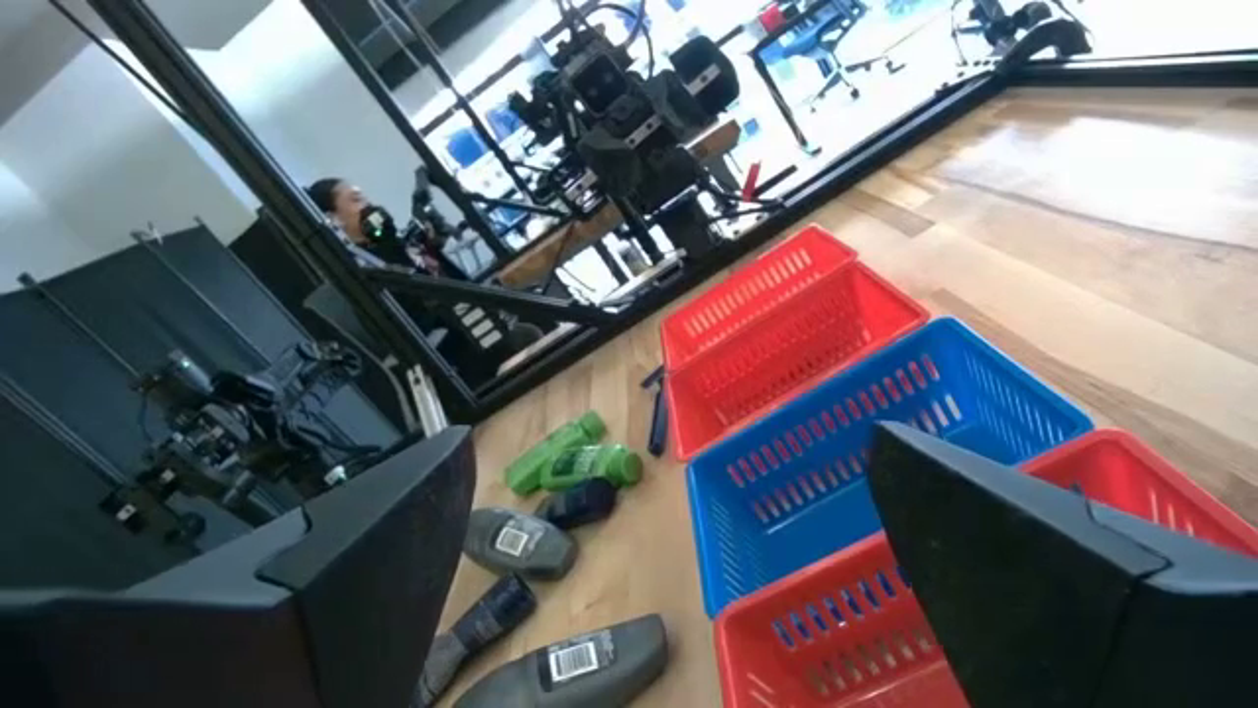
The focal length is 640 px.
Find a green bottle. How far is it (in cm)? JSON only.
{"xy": [578, 433], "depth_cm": 56.1}
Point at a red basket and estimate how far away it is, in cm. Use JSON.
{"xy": [806, 311], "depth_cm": 43.2}
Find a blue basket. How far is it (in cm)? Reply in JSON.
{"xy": [783, 510], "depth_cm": 34.5}
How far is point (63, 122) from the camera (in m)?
3.099
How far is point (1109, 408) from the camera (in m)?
0.285
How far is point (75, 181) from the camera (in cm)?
316.8
